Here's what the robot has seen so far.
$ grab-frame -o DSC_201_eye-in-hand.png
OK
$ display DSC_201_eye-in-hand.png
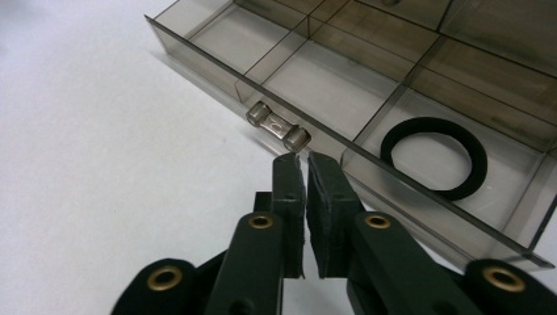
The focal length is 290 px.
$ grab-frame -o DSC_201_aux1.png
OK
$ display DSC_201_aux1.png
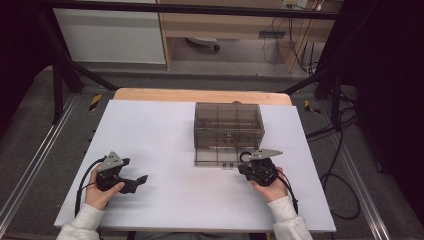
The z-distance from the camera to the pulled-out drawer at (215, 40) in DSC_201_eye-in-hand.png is 20.4 cm.
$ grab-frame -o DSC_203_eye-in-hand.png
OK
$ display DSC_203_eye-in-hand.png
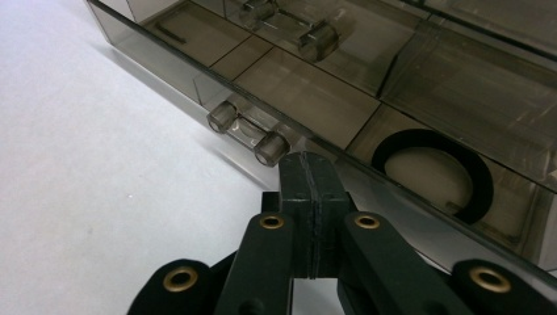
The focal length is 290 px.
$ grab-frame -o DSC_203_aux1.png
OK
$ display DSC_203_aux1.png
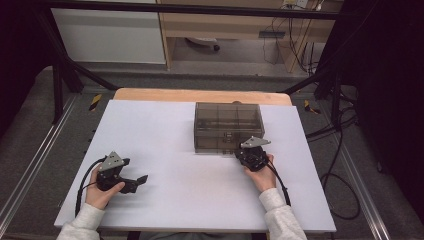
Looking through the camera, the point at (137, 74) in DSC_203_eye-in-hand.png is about 15.7 cm away.
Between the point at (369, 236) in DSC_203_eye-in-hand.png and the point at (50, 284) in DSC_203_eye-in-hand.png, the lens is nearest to the point at (369, 236) in DSC_203_eye-in-hand.png.
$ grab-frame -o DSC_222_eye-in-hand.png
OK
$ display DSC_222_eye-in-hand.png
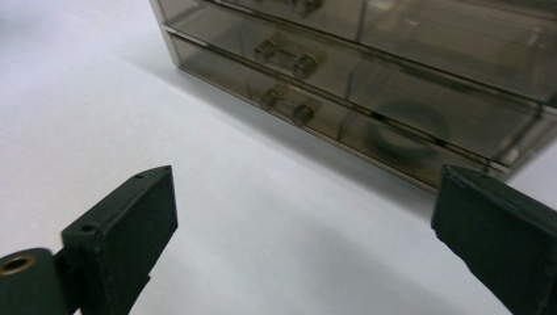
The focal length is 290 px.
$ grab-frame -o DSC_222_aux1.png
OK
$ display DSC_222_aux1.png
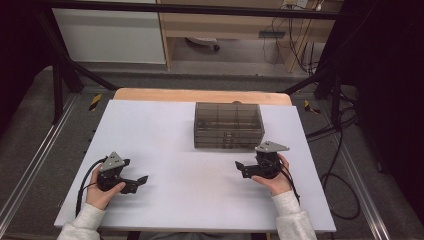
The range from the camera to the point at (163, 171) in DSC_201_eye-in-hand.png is 15.6 cm.
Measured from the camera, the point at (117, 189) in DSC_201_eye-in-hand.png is 15.3 cm away.
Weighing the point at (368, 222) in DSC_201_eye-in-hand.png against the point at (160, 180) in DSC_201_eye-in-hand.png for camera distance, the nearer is the point at (368, 222) in DSC_201_eye-in-hand.png.
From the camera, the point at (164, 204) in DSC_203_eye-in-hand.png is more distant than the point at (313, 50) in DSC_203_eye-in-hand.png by 2.9 cm.
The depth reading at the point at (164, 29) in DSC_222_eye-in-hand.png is 21.0 cm.
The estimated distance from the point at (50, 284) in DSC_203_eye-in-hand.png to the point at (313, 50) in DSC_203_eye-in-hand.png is 12.2 cm.
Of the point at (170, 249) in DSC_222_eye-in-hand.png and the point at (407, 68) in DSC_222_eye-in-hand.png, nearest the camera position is the point at (407, 68) in DSC_222_eye-in-hand.png.
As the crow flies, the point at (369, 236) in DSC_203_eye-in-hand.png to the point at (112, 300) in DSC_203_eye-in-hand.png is 9.2 cm.
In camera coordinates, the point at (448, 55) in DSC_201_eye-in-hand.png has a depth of 13.8 cm.
